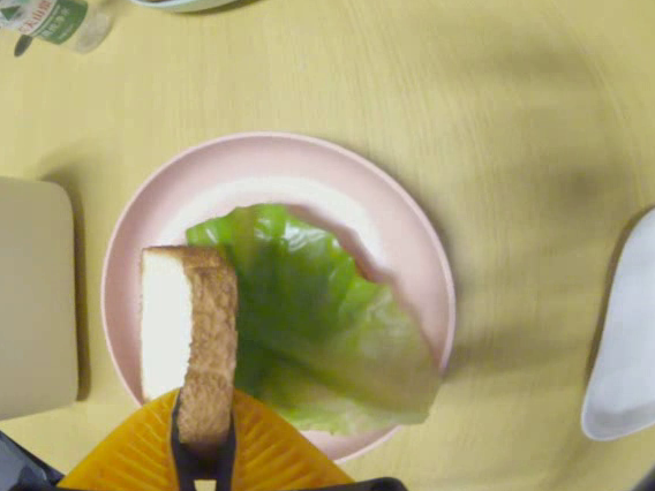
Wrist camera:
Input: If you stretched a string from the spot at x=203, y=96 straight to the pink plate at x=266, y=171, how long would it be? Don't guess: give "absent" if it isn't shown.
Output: Around 96 mm
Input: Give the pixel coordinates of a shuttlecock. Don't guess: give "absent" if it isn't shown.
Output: absent
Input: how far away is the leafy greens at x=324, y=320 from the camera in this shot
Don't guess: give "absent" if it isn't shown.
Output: Around 186 mm
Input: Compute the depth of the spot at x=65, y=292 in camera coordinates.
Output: Around 251 mm
